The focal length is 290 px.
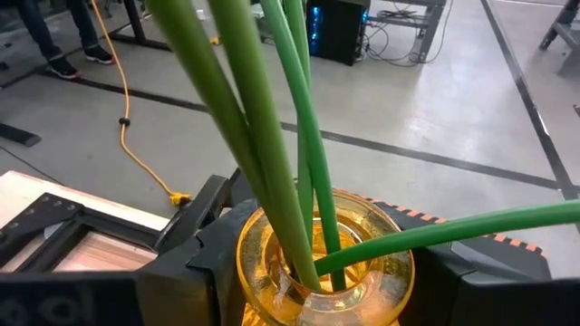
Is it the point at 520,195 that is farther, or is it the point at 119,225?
the point at 520,195

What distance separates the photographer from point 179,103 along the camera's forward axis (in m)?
2.095

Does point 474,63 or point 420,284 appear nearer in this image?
point 420,284

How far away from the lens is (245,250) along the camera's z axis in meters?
0.080

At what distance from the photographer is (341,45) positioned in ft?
7.911

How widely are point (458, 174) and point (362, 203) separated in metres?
1.842

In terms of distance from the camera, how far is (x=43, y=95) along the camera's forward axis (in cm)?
212.3

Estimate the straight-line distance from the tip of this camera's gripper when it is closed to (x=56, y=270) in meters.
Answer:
0.358

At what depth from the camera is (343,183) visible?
1604mm

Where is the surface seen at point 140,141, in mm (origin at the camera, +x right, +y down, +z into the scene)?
(-933, -145, 1793)

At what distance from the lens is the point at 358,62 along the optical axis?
2.646 meters

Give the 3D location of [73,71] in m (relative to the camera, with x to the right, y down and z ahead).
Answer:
(-1.724, -0.739, 2.294)

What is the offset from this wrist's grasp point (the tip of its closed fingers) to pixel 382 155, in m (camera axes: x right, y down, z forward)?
(0.540, -0.080, 1.666)

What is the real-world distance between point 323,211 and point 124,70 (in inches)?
111.86

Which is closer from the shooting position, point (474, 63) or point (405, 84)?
point (405, 84)

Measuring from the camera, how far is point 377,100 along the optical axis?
87.20 inches

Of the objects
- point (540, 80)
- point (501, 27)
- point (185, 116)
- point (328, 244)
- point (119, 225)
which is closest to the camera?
point (328, 244)

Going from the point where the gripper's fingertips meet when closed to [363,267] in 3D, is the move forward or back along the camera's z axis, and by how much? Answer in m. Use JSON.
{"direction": "back", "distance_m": 0.029}

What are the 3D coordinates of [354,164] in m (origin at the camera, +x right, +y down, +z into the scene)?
(0.366, -0.006, 1.710)

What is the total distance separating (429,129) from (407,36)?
150.8 centimetres

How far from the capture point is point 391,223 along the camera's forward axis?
8.7 centimetres

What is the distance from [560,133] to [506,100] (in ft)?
1.427

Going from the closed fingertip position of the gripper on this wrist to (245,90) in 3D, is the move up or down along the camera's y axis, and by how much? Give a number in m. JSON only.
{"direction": "up", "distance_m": 0.033}

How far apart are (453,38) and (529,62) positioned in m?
0.739

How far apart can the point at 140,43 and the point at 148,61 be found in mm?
325

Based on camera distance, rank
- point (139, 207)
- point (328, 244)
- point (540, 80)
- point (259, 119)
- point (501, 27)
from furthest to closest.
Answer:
point (501, 27), point (540, 80), point (139, 207), point (328, 244), point (259, 119)

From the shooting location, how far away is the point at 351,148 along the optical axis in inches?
71.15
